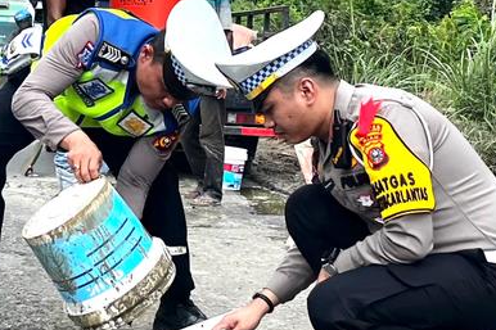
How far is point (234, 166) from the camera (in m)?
9.984
